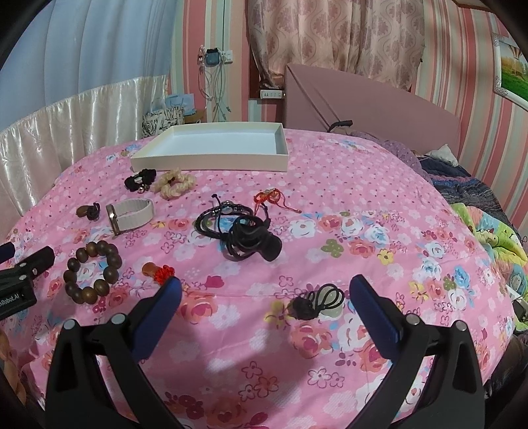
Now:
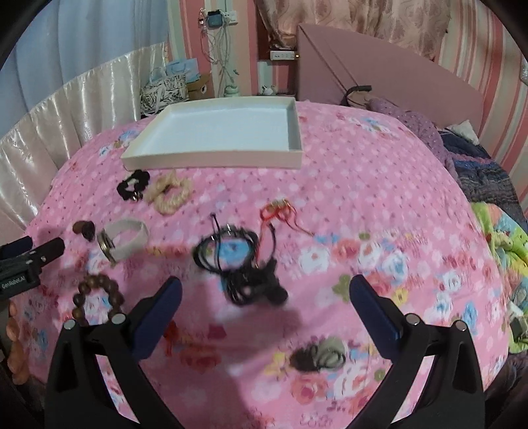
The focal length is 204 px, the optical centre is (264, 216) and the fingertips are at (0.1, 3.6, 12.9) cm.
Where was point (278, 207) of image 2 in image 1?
[269, 194]
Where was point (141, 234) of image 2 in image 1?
[147, 209]
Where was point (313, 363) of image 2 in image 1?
[312, 307]
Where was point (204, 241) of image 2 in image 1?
[205, 214]
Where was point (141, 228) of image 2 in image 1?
[148, 205]
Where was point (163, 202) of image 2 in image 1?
[170, 188]
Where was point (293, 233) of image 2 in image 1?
[283, 211]
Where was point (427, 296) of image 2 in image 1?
[412, 259]
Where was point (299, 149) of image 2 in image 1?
[285, 154]
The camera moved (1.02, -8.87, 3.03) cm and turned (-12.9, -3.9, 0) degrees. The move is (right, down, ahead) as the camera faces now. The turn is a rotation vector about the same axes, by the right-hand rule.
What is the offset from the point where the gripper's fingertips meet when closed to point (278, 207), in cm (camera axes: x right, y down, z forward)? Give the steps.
In image 1: (269, 194)
Lens distortion: small
Corrected for the turn = (269, 194) rotated by (12.9, 3.9, 0) degrees = (284, 145)
Shift in y = 145 − 207 = -62 px
Pixels from centre = 145 − 216 = -71 px
Depth = (focal length × move down − pixels from centre × move ahead) / shift = (204 × (-8.87) − (-71) × 3.03) / (-62) = (-1809.48 − (-215.13)) / (-62) = -1594.35 / (-62) = 25.7 cm
Right of the camera = (x − centre x) × depth / focal length = (278 − 264) × 25.7 / 204 = 1.8 cm
Down from the camera = (y − centre y) × depth / focal length = (207 − 216) × 25.7 / 204 = -1.1 cm
From the fingertips = (right, down, depth) − fingertips = (1.8, -1.1, 25.7) − (0.1, 3.6, 12.9) = (1.7, -4.7, 12.8) cm
Between the fingers? no
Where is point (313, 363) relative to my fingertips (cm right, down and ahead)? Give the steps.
In image 1: (312, 307)
Lens distortion: too large to triangulate
Depth by eye ≈ 14.2 cm
Right of the camera ≈ 4.4 cm
Down from the camera ≈ 12.9 cm
From the fingertips = (right, down, depth) − fingertips = (4.4, 12.9, 14.2) − (0.1, 3.6, 12.9) = (4.3, 9.3, 1.3) cm
Between the fingers? no
